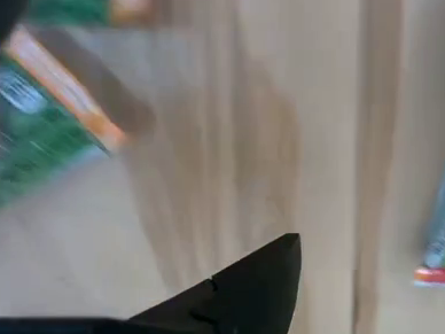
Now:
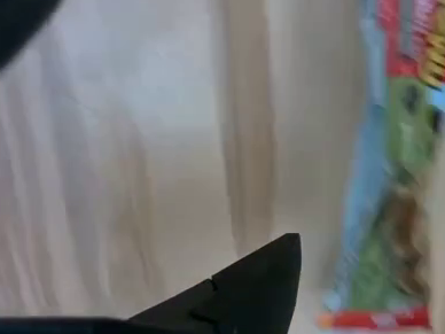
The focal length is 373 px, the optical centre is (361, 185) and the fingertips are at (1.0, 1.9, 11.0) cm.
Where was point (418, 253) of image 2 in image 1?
out of view
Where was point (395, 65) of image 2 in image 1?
out of view
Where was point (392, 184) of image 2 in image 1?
out of view
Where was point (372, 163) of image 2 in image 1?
out of view
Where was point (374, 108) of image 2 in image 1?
out of view
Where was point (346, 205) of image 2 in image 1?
[442, 184]
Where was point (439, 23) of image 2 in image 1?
out of view
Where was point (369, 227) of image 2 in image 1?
out of view
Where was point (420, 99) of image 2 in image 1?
out of view
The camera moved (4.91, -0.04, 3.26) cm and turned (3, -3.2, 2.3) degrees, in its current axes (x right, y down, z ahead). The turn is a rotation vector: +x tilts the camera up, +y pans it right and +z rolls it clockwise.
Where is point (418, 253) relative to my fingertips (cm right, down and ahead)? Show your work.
Same point in image 1: out of view, so can't triangulate
Depth ≈ 11.9 cm
Right of the camera = (x - centre x) · depth / focal length = (418 - 361) · 11.9 / 373 = 1.8 cm
Down from the camera = (y - centre y) · depth / focal length = (253 - 185) · 11.9 / 373 = 2.2 cm
From the fingertips = (right, down, depth) - fingertips = (1.8, 2.2, 11.9) - (1.0, 1.9, 11.0) = (0.8, 0.3, 0.9) cm
Would closing now pinch that exact spot? maybe
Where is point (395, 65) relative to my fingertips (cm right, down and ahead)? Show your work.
Same point in image 1: out of view, so can't triangulate
Depth ≈ 10.1 cm
Right of the camera = (x - centre x) · depth / focal length = (395 - 361) · 10.1 / 373 = 0.9 cm
Down from the camera = (y - centre y) · depth / focal length = (65 - 185) · 10.1 / 373 = -3.2 cm
From the fingertips = (right, down, depth) - fingertips = (0.9, -3.2, 10.1) - (1.0, 1.9, 11.0) = (-0.1, -5.1, -0.9) cm
Would closing now pinch that exact spot? no
